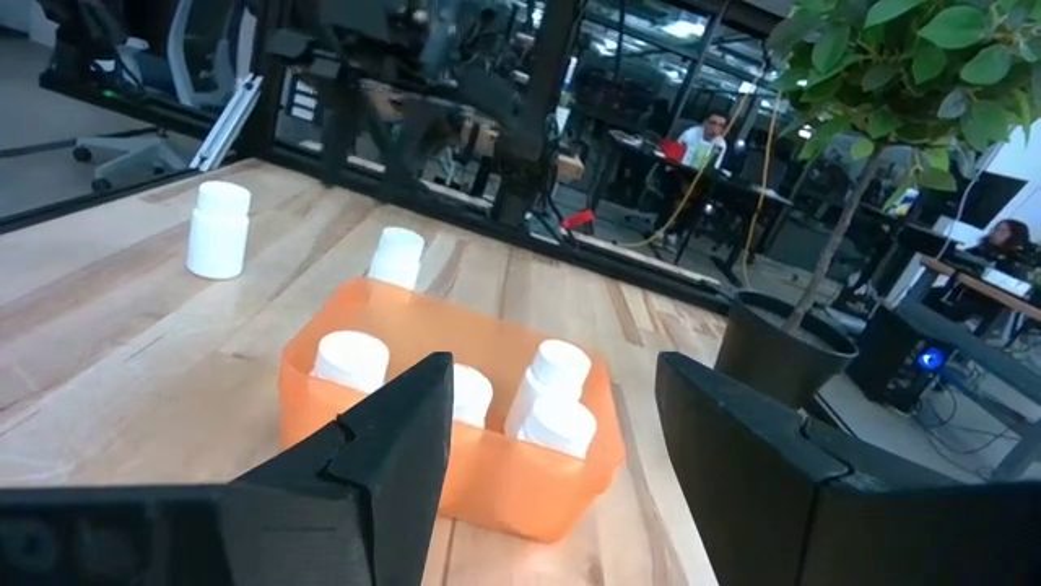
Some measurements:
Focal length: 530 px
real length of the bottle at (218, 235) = 0.076 meters
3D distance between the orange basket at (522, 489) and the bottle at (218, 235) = 0.304 meters
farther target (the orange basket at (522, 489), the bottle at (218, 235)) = the bottle
